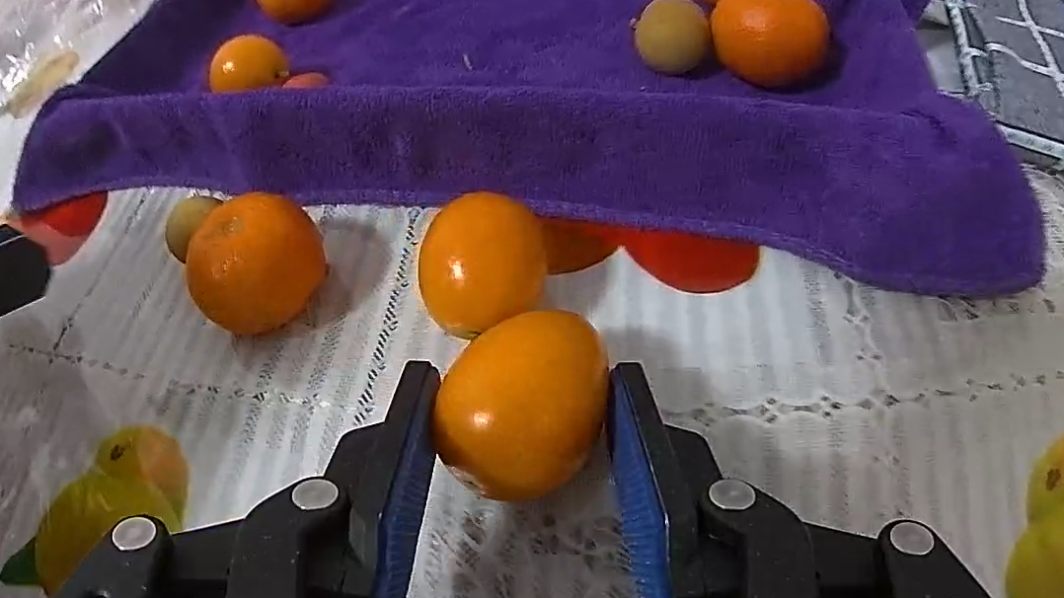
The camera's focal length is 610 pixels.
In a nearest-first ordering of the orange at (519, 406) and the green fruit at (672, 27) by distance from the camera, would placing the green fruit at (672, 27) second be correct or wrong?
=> correct
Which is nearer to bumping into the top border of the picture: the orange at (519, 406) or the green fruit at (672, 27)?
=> the green fruit
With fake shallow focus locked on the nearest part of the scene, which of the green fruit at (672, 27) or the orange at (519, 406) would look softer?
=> the green fruit
